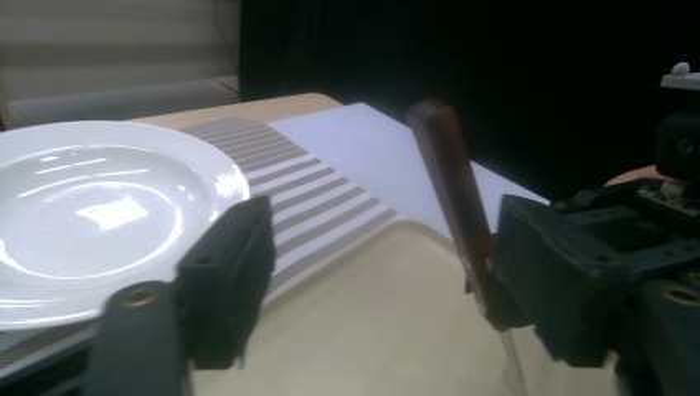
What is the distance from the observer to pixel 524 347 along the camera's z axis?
0.26 m

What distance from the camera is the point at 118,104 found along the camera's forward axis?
1.36 meters

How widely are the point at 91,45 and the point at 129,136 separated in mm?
1215

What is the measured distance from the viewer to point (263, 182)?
36.1cm

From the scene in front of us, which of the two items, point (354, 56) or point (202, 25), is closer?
point (354, 56)

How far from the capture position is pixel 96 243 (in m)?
0.25

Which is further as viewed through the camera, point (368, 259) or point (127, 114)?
point (127, 114)

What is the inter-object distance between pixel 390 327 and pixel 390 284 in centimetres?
4.0

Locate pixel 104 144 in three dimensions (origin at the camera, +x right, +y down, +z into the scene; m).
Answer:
(-0.209, -0.045, 0.304)

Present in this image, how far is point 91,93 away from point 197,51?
42.7 centimetres

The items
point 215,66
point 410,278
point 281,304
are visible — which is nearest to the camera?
point 281,304

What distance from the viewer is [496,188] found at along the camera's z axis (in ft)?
1.52

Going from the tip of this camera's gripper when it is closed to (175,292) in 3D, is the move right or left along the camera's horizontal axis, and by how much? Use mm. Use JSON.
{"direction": "left", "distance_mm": 43}

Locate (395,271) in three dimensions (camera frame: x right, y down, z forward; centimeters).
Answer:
(3.9, 6.2, 29.9)

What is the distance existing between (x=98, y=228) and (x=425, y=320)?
0.819ft

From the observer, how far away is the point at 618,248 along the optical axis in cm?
16.8

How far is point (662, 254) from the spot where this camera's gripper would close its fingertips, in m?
0.11

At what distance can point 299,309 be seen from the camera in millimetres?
247

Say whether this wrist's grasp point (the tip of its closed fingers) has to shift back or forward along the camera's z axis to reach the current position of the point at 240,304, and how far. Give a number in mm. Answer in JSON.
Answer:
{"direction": "back", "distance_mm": 38}

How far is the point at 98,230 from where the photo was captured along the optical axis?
25.9 centimetres

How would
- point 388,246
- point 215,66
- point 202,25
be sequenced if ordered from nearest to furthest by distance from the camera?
point 388,246, point 202,25, point 215,66

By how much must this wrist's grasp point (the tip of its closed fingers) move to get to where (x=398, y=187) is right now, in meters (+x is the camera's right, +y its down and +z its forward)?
(0.047, -0.018, 0.300)

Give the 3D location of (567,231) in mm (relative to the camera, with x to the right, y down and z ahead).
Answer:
(49, 8, 80)

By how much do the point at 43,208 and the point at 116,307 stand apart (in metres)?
0.27

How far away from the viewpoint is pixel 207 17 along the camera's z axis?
1.44 m

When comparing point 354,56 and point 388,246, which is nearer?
point 388,246

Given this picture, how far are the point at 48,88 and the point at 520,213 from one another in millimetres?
1551
